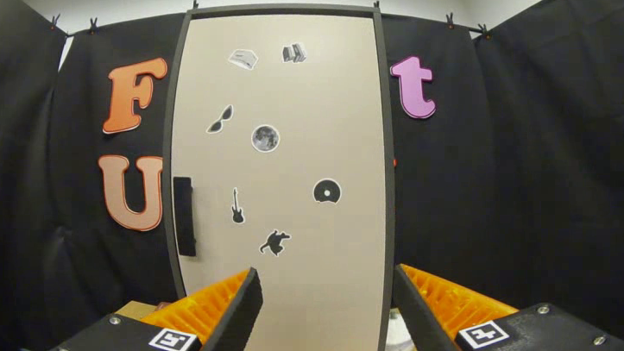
- 3D dist point [200, 310] to the cabinet door @ [281, 191]: 31 centimeters.
- estimated depth of point [135, 103]: 85 centimeters.
- depth of point [217, 34]: 41 centimeters.
- d_depth(point [418, 153], point [200, 310]): 89 centimeters.
- camera-nearest of point [527, 169] and the cabinet door @ [281, 191]: The cabinet door @ [281, 191].
